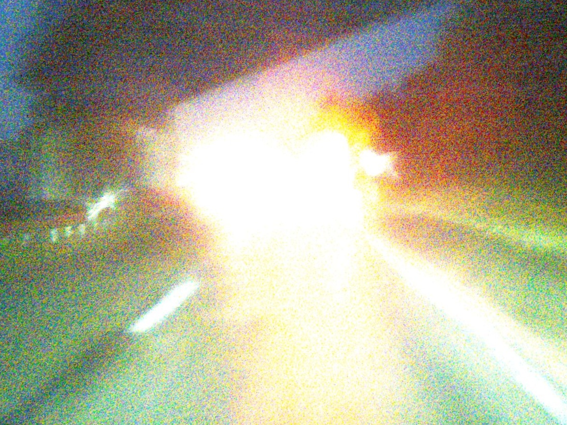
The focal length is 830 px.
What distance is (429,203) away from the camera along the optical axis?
122ft

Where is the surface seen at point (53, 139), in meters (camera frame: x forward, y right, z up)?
(38.27, -10.39, 3.19)

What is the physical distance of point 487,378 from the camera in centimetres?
649

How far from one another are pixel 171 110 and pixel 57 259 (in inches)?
1051

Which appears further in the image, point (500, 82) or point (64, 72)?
point (500, 82)

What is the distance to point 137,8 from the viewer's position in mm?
23383

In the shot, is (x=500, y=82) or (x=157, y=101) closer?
(x=500, y=82)

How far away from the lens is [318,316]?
9146 millimetres

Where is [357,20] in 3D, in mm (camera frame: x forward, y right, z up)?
(24115, 2175, 5369)

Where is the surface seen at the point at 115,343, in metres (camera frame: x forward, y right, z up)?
(7.81, -1.54, -1.15)

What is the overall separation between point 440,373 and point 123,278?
746cm

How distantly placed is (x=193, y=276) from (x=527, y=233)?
31.2 feet

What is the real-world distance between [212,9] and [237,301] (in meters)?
15.1

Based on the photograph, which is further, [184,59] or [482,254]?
[184,59]

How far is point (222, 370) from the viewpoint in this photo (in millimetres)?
6829

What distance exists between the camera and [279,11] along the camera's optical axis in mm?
24656

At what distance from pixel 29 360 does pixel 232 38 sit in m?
21.8

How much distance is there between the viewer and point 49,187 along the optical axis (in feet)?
126

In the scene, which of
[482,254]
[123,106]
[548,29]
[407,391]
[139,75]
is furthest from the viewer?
[123,106]

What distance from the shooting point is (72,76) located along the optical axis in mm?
35973

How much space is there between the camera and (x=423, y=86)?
54.4 m

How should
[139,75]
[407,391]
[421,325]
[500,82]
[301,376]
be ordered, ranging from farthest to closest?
1. [500,82]
2. [139,75]
3. [421,325]
4. [301,376]
5. [407,391]

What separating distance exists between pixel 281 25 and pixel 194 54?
691 cm
